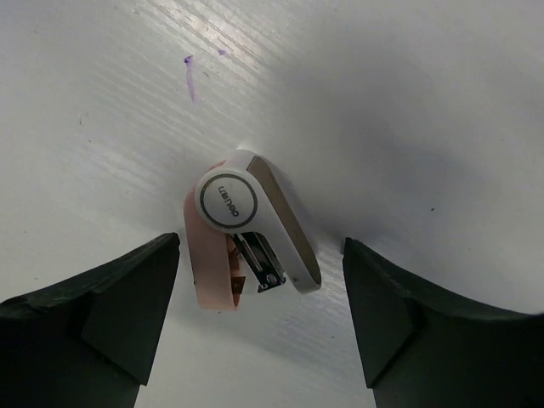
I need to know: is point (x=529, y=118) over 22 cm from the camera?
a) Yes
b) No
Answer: b
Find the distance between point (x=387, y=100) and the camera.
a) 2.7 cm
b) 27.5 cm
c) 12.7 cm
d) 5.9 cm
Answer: c
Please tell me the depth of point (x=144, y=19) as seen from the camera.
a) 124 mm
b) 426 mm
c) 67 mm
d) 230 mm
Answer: a
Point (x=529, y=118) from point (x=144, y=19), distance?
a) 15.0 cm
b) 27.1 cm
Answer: a
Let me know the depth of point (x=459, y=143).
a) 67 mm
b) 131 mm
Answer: b
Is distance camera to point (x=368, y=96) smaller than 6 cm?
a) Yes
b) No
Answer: b
